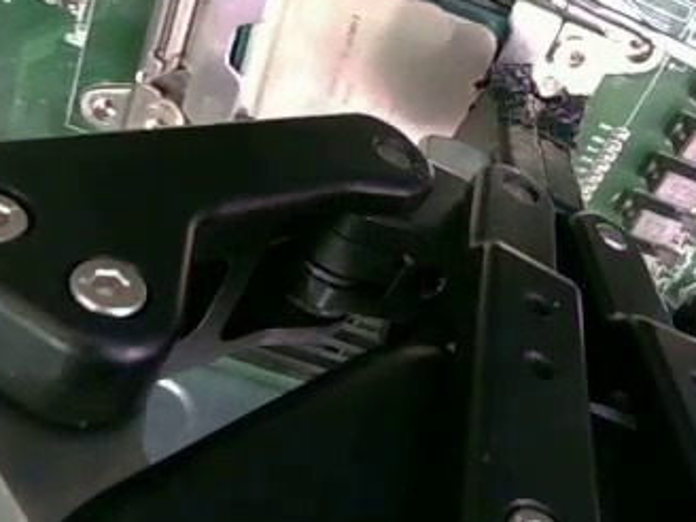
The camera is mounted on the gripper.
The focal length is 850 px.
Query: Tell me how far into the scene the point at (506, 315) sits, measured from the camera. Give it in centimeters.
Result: 8.6 centimeters
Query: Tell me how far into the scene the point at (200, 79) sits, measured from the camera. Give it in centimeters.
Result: 16.4 centimeters
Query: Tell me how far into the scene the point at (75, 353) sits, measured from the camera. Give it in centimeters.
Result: 7.1 centimeters
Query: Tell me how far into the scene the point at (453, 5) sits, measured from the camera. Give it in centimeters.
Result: 15.0 centimeters
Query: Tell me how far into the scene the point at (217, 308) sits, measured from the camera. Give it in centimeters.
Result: 10.3 centimeters
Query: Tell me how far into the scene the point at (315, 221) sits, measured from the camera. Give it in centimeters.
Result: 10.6 centimeters
